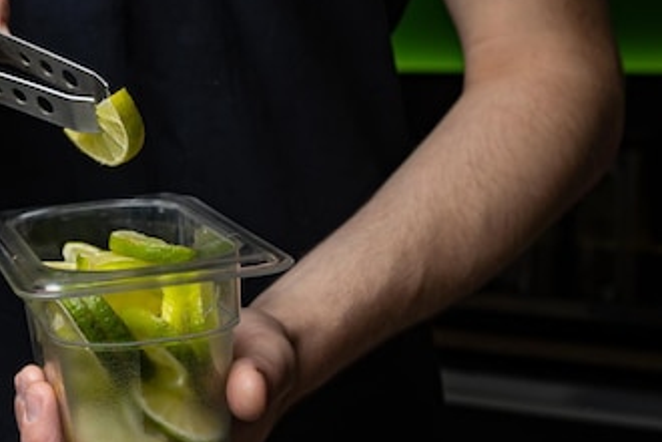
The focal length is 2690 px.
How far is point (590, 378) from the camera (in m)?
2.432
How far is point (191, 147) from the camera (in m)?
1.402
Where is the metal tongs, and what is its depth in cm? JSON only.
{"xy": [33, 77], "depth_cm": 122.2}
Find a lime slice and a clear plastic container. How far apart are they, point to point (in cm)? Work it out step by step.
Lime slice: pixel (183, 414), depth ~ 110.9 cm
Clear plastic container: pixel (133, 334), depth ~ 109.9 cm
Difference across the image ~ 4.0 cm
Depth difference = 110.9 - 109.9 = 1.0 cm
Distance = sqrt(difference across the image**2 + depth difference**2) = sqrt(4.0**2 + 1.0**2) = 4.1 cm
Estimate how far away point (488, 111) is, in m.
1.378
